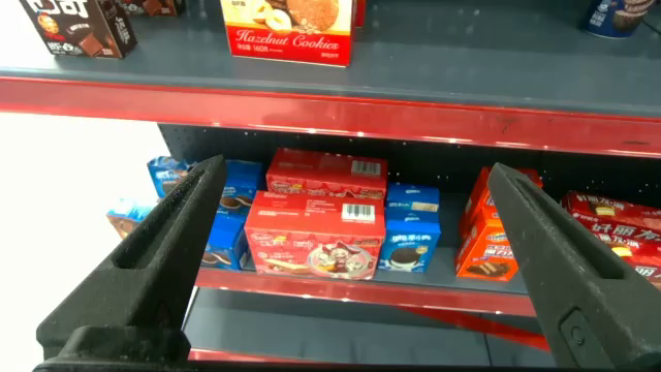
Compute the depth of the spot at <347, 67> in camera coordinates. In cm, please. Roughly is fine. 38 centimetres
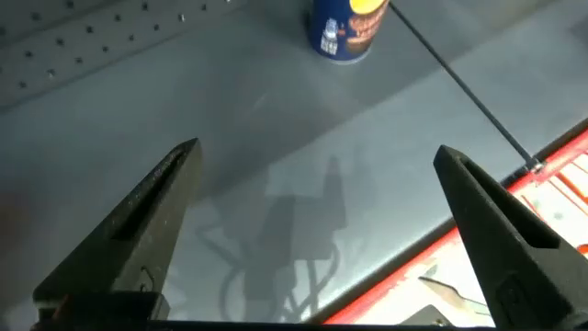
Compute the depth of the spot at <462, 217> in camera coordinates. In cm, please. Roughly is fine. 11 centimetres
